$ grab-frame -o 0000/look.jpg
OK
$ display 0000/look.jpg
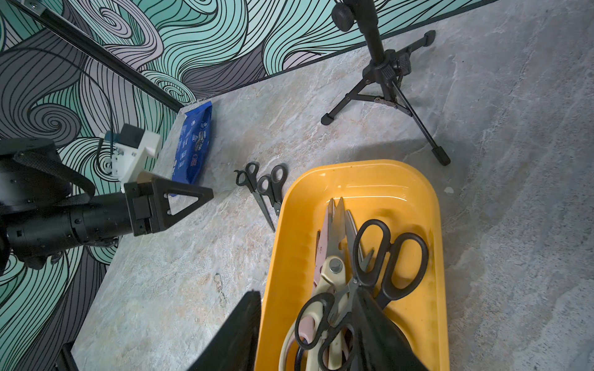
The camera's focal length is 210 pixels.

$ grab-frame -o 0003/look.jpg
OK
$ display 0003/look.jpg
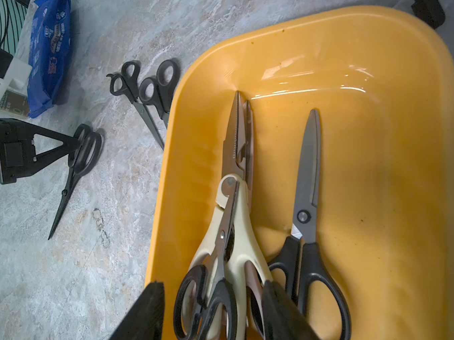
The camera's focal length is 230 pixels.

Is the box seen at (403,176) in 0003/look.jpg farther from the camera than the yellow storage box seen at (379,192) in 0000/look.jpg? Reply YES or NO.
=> NO
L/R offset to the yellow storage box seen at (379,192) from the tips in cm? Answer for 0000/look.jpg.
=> right by 9.1 cm
